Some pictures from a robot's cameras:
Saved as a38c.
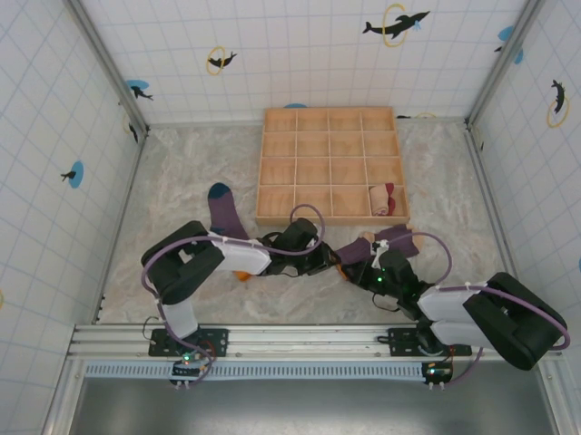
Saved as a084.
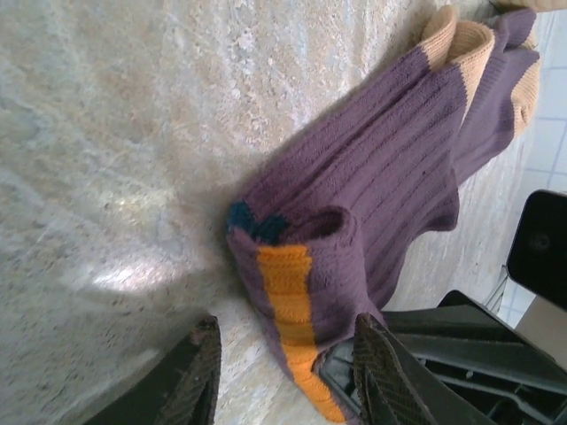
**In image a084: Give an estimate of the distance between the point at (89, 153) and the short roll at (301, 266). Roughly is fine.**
Taking depth into account, the point at (89, 153) and the short roll at (301, 266) are 5cm apart.

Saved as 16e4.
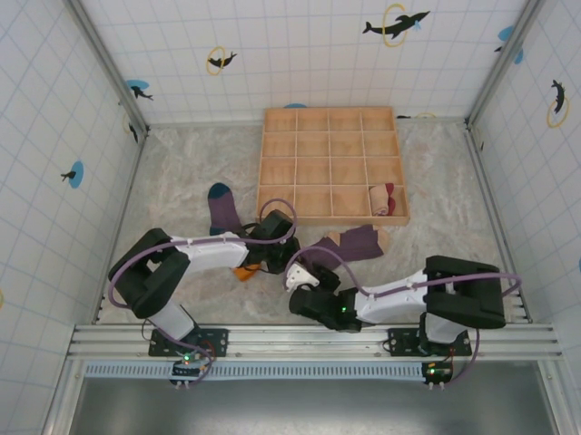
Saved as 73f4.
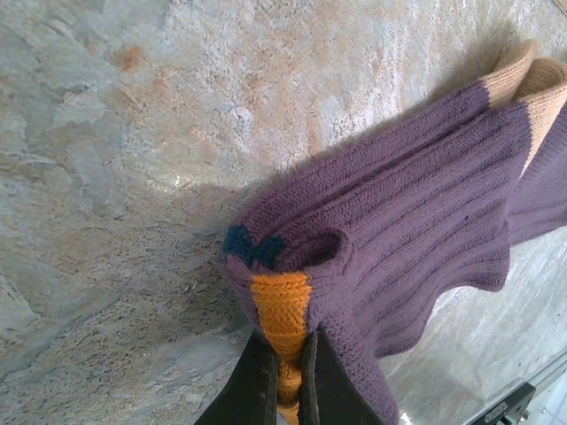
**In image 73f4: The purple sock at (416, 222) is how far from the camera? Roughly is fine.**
The purple sock at (416, 222) is at a depth of 12cm.

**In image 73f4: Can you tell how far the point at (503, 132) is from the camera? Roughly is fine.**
Seen from the camera, the point at (503, 132) lies at a depth of 11cm.

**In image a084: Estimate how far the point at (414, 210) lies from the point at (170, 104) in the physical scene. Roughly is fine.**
The segment joining the point at (170, 104) and the point at (414, 210) has a length of 12cm.

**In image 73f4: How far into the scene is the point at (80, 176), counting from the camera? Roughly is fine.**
The z-distance from the camera to the point at (80, 176) is 7cm.

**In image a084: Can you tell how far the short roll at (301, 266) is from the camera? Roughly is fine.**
The camera is separated from the short roll at (301, 266) by 9cm.

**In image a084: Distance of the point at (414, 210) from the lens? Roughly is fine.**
In camera coordinates, the point at (414, 210) has a depth of 15cm.

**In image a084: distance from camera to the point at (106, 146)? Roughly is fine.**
The range from the camera to the point at (106, 146) is 7cm.

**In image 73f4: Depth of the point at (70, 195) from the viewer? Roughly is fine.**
The point at (70, 195) appears at a camera distance of 7cm.

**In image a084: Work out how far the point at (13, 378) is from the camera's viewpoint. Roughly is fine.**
The range from the camera to the point at (13, 378) is 6cm.

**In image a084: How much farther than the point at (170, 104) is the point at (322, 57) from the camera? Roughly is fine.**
Measured from the camera, the point at (322, 57) sits behind the point at (170, 104) by 3cm.

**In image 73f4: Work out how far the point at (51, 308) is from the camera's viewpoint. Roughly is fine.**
The camera sees the point at (51, 308) at a depth of 7cm.

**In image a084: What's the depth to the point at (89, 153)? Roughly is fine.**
The point at (89, 153) has a depth from the camera of 6cm.

